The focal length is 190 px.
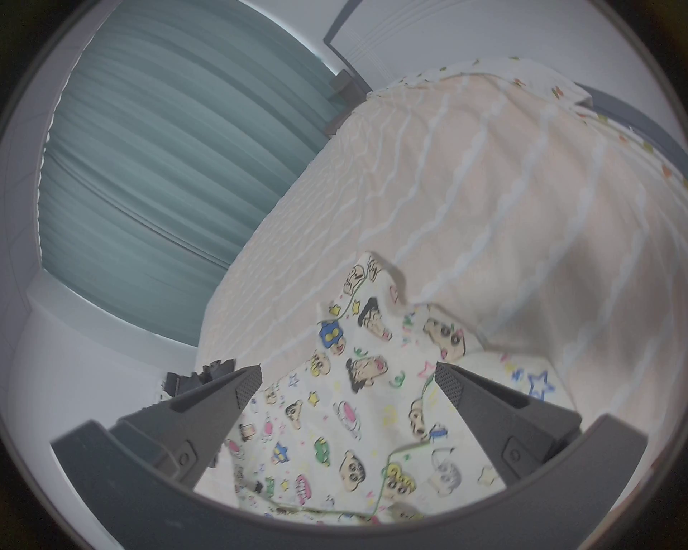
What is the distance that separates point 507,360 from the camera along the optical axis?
11.9cm

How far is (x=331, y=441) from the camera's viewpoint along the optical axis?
0.20 metres

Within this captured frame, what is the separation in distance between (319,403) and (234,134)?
1516 mm

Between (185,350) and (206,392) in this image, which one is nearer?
(206,392)

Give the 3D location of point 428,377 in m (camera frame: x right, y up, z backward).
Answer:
(0.088, -0.107, -0.168)

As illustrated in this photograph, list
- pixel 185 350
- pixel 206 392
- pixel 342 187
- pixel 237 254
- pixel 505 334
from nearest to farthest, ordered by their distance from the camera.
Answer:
pixel 206 392 → pixel 505 334 → pixel 342 187 → pixel 237 254 → pixel 185 350

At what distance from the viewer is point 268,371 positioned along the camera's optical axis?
1.230 ft

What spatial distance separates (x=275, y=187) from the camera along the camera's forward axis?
1.29m

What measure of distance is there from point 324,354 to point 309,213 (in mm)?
473

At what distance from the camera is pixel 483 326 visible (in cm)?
15.8

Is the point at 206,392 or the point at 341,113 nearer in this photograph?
the point at 206,392

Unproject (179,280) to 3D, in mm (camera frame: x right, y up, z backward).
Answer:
(-1612, -47, -1447)

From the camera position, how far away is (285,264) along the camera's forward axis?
0.55 metres

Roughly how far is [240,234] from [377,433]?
1.65 m

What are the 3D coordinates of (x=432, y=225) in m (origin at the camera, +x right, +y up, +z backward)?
(0.128, 0.073, -0.248)

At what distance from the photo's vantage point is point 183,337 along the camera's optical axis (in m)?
1.90

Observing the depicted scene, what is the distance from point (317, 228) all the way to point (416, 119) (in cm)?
35.4

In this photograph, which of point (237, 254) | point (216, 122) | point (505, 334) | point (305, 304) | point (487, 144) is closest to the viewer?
point (505, 334)

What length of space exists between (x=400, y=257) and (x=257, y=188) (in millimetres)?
1386

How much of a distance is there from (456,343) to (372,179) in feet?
1.17

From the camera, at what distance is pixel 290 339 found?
1.215 feet

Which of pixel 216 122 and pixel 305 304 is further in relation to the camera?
pixel 216 122

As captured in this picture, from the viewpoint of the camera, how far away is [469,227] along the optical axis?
0.20 meters
